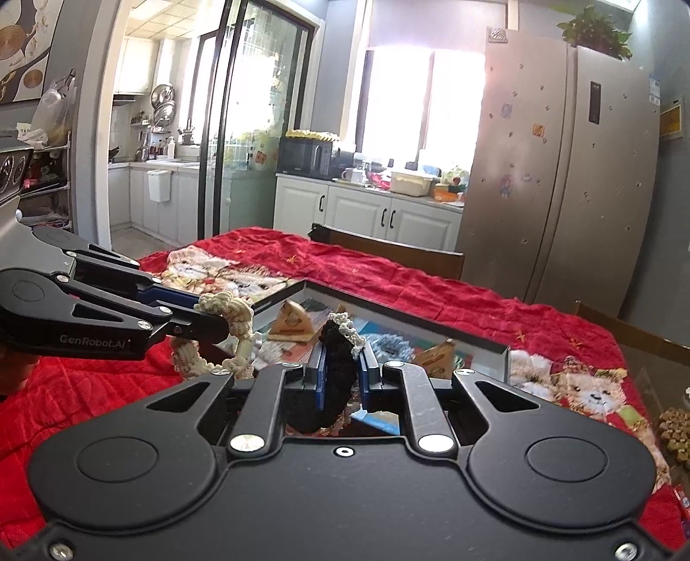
Seen from the camera, which is farther off, the spot at [464, 55] or the spot at [600, 237]? The spot at [464, 55]
From the spot at [88, 287], how far is the spot at [464, 55]? Roughly is fine. About 2.52 metres
How far away from the viewer does the spot at [88, 287] sit? Roughly is fine. About 0.13 metres
Which is the far one, the spot at [306, 108] or the spot at [505, 86]? The spot at [306, 108]
depth from camera for the spot at [338, 340]
Roughly is fine. About 0.13 metres
So how far away from us is the spot at [243, 159] in this picture? Roughly is fine. About 2.11 metres
Measure the straight-line distance from the spot at [505, 86] to the spot at [243, 159]. Roughly is fine. About 1.74 metres
